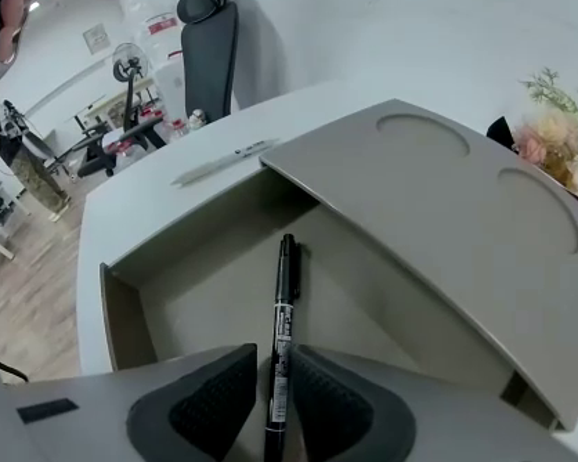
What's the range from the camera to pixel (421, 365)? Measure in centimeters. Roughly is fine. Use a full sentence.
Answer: The depth of pixel (421, 365) is 10 cm.
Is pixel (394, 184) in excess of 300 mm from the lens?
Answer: Nope
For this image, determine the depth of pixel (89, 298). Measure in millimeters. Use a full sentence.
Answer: The estimated depth of pixel (89, 298) from the camera is 145 mm.
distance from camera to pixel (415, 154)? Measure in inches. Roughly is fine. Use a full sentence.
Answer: In camera coordinates, pixel (415, 154) has a depth of 6 in.
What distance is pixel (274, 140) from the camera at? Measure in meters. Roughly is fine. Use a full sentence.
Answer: From where the picture was taken, pixel (274, 140) is about 0.27 m away.
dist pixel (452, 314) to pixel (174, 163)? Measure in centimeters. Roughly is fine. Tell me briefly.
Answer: Straight-line distance, pixel (452, 314) to pixel (174, 163): 35 cm.
